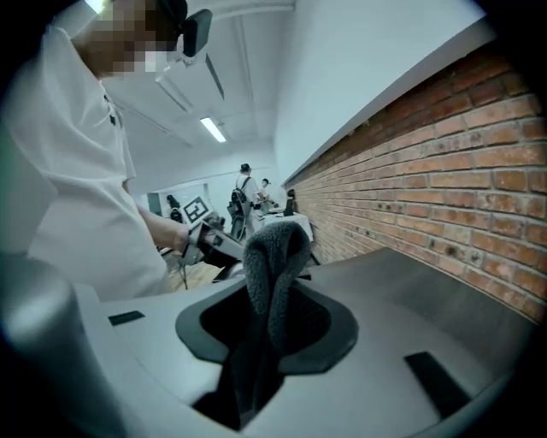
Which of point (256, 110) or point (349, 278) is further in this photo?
point (256, 110)

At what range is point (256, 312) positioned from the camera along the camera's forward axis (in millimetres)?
78

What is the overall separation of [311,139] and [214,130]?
2.839 metres

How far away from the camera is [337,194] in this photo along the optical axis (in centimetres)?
108.3

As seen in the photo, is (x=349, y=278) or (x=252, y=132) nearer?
(x=349, y=278)

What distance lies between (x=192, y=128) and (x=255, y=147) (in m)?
2.100

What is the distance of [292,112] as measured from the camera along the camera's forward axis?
57.44 inches

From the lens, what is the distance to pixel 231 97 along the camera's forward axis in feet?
6.593

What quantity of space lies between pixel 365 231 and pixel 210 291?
957 millimetres

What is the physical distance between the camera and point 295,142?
164.1 cm

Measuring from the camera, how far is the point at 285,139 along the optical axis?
2254 mm

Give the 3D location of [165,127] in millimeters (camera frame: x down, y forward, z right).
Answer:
(-2319, 2486, -2858)

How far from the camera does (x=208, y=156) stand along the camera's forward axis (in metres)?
4.094

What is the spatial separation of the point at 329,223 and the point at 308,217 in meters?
0.805

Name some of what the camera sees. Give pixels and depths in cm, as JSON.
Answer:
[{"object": "cloth", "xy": [274, 248], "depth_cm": 9.2}]

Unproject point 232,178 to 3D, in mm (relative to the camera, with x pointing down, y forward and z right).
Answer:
(-1240, 4272, -1346)

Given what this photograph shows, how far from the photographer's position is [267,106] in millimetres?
2463

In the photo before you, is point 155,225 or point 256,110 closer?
point 155,225
